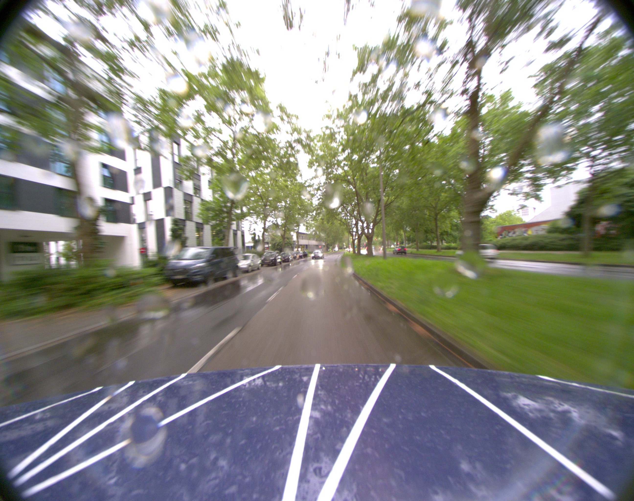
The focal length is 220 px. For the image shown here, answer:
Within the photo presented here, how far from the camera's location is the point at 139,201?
29.6m

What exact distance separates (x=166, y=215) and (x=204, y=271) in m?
22.0

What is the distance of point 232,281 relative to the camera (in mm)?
12905

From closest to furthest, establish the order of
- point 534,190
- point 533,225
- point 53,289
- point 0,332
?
point 0,332 < point 53,289 < point 534,190 < point 533,225

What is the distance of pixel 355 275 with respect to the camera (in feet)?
39.8

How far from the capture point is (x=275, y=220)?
145 feet

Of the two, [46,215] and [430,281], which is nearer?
[430,281]

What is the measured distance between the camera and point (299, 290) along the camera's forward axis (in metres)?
9.45

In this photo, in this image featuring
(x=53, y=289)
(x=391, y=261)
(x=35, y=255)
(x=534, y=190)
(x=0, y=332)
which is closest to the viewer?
(x=0, y=332)

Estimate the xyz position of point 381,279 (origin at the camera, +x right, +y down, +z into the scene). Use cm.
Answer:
(235, 97, 823)

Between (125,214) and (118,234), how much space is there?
7.17 feet

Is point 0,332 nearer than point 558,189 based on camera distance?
Yes

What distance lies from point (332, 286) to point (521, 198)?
28237 mm

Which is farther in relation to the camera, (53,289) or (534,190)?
(534,190)

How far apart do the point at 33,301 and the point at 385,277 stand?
11393 millimetres

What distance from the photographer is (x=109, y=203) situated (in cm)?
2038

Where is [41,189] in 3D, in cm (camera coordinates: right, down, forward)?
(-1877, -428, 1511)

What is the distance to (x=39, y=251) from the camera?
660 inches

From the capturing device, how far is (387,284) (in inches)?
282

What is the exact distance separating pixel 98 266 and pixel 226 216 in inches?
525

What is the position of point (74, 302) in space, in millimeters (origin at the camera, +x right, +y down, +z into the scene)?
(-7189, 1452, 6563)

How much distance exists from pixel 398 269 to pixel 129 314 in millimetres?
9286

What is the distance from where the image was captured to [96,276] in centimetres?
650
